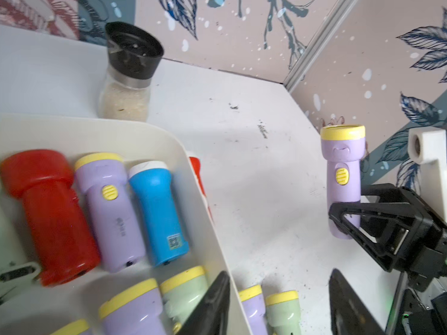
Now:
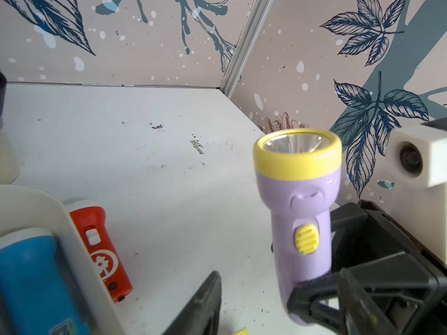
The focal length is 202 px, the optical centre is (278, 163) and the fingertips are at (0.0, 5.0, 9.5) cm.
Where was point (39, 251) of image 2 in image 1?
[164, 180]
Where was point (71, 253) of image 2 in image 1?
[182, 187]
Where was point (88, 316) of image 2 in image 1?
[188, 237]
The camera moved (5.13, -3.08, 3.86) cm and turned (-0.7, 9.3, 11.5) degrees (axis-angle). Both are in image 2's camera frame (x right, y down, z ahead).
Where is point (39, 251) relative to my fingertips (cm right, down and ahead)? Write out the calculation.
Same point in image 1: (164, 180)
Lens distortion: small
Without the rotation = (164, 180) rotated by (0.7, -9.3, -11.5) degrees = (123, 208)
Disparity in x = 123 - 39 = 84 px
Pixels from centre = 123 - 278 = -155 px
Depth = (focal length · move right - pixels from centre · move ahead) / disparity = (202 · 5.13 - (-155) · 3.86) / 84 = (1036.26 - (-598.3)) / 84 = 1634.56 / 84 = 19.5 cm
Right of the camera ≈ -23.2 cm
Down from the camera ≈ 8.1 cm
Offset = (right, down, depth) - fingertips = (-23.2, 8.1, 19.5) - (0.0, 5.0, 9.5) = (-23.2, 3.1, 10.0) cm
If I closed now, would that point be between the fingertips? no
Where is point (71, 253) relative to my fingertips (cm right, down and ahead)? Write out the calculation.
Same point in image 1: (182, 187)
Lens distortion: small
Without the rotation = (182, 187) rotated by (0.7, -9.3, -11.5) degrees = (146, 211)
Disparity in x = 146 - 71 = 75 px
Pixels from centre = 146 - 278 = -132 px
Depth = (focal length · move right - pixels from centre · move ahead) / disparity = (202 · 5.13 - (-132) · 3.86) / 75 = (1036.26 - (-509.52)) / 75 = 1545.78 / 75 = 20.6 cm
Right of the camera ≈ -21.2 cm
Down from the camera ≈ 8.7 cm
Offset = (right, down, depth) - fingertips = (-21.2, 8.7, 20.6) - (0.0, 5.0, 9.5) = (-21.2, 3.7, 11.1) cm
If I closed now, would that point be between the fingertips? no
